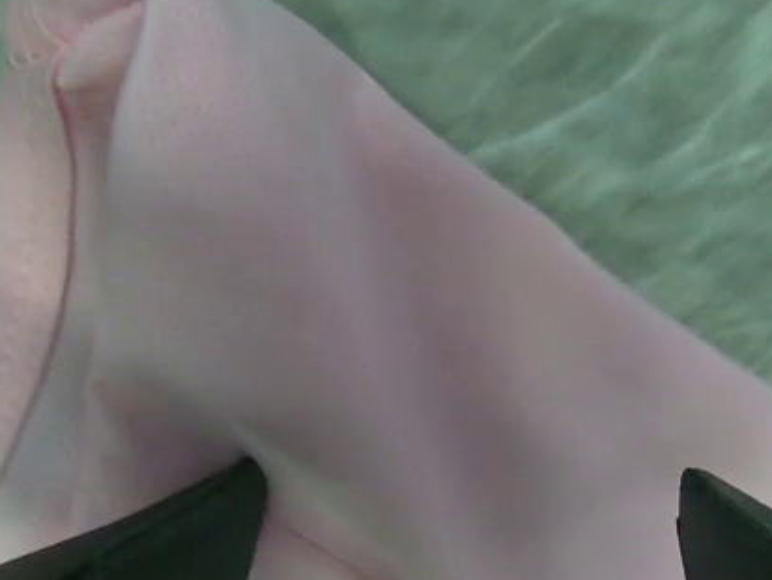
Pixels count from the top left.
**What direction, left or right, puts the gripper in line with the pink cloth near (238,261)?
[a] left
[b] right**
a

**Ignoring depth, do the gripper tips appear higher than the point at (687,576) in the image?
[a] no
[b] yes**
b

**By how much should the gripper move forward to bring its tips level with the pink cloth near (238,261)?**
1.8 cm.

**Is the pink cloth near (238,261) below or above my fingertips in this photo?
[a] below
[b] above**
b

